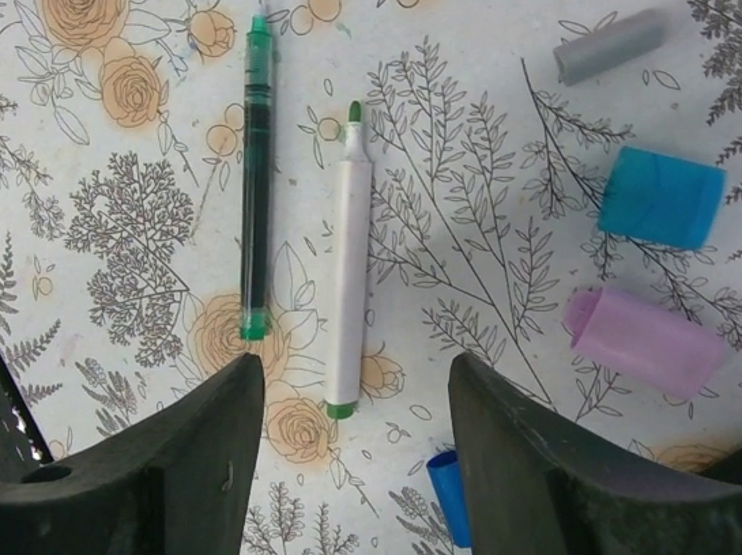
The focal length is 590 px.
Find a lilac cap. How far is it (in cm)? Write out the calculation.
Position in the image: (655, 347)
Edge pixels: (626, 374), (656, 307)
Apparent size = sqrt((656 - 626)**2 + (374 - 307)**2) = 73 px
Real size ~ 2.3 cm
Distance from the camera = focal length * real size / apparent size = 590 * 2.3 / 73 = 18.6 cm
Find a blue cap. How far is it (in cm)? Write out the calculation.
Position in the image: (663, 191)
Edge pixels: (652, 241), (672, 156)
Apparent size = sqrt((672 - 652)**2 + (241 - 156)**2) = 87 px
Real size ~ 2.6 cm
Distance from the camera = focal length * real size / apparent size = 590 * 2.6 / 87 = 17.6 cm
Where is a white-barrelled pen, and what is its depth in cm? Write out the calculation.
Position in the image: (354, 192)
Edge pixels: (341, 418), (360, 116)
Apparent size = sqrt((360 - 341)**2 + (418 - 116)**2) = 303 px
Real size ~ 10.7 cm
Distance from the camera = focal length * real size / apparent size = 590 * 10.7 / 303 = 20.8 cm
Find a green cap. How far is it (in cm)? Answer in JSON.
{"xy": [342, 410], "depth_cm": 21.4}
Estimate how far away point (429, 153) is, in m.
0.20
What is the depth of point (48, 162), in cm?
24.0
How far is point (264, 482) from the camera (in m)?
0.24
